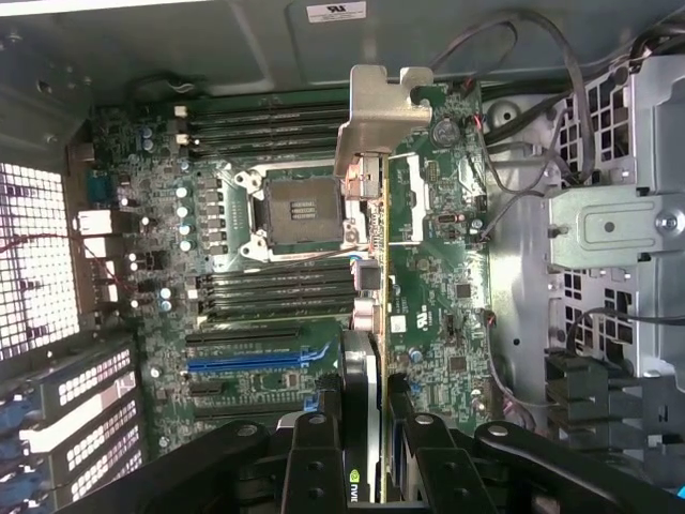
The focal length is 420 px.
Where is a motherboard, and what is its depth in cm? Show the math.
Pixel: (243, 236)
Edges: (101, 282), (486, 255)
Size in pixels = sqrt((486 - 101)**2 + (282 - 255)**2) = 386 px
True size ~ 29.8 cm
Depth = focal length * true size / size in pixels = 420 * 29.8 / 386 = 32.4 cm
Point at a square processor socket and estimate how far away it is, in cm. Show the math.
Pixel: (305, 208)
Edges: (267, 213), (340, 208)
Size in pixels = sqrt((340 - 267)**2 + (213 - 208)**2) = 73 px
True size ~ 5.6 cm
Depth = focal length * true size / size in pixels = 420 * 5.6 / 73 = 32.2 cm
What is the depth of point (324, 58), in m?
0.272
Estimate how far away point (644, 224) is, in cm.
25.2
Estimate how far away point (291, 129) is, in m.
0.324
